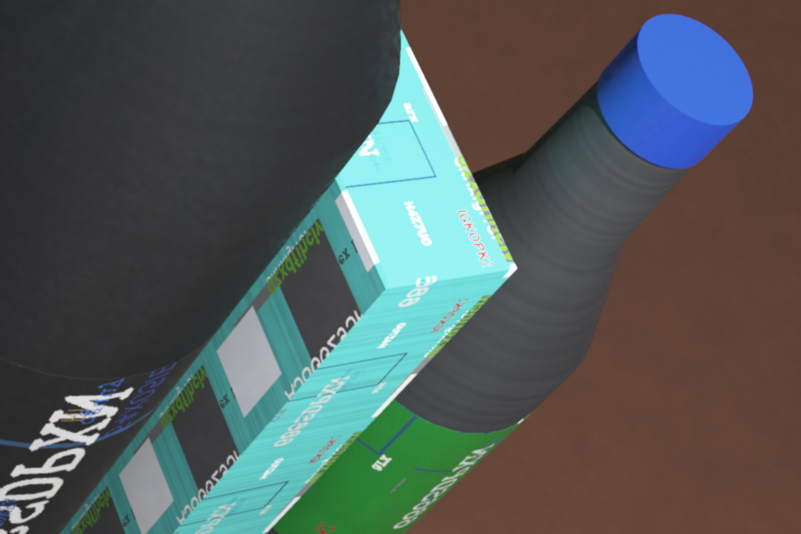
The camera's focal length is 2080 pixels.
Looking through the camera, the point at (571,87) is about 220.2 centimetres away.
In this image, the depth of the point at (158,515) is roughly 53.8 centimetres.
From the look of it, the point at (763,461) is 203.8 centimetres from the camera.
